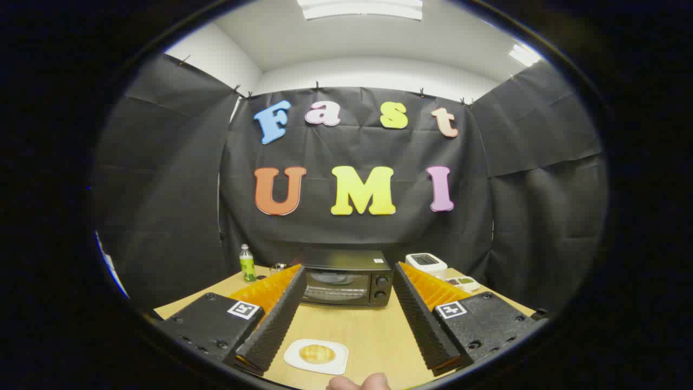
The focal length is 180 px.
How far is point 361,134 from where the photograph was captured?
3.360ft

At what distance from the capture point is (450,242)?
936 millimetres

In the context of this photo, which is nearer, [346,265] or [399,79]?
[346,265]

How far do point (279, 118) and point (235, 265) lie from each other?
3.735 feet

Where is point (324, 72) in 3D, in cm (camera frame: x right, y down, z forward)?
(-22.8, -128.5, 110.7)

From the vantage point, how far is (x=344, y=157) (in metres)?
1.006

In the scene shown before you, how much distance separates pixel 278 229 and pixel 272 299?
0.895 m

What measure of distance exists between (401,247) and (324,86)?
138.1 centimetres

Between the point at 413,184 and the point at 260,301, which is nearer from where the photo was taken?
the point at 260,301

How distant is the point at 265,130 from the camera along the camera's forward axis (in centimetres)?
98.6

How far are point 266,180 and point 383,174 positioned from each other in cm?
68.3

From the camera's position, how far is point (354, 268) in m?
0.502

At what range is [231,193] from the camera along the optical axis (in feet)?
2.920

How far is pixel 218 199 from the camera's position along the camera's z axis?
0.890m

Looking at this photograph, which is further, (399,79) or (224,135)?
(399,79)

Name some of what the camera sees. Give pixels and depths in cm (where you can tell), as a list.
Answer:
- small jar [278,267]
- wooden table [374,330]: 37.9 cm
- green bottle [247,264]: 60.6 cm
- small white tray [463,283]: 56.5 cm
- small white plate [316,355]
- black toaster oven [347,279]: 49.3 cm

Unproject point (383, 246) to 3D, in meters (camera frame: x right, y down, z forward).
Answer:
(0.170, 0.271, 0.905)

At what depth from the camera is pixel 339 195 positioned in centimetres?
96.6
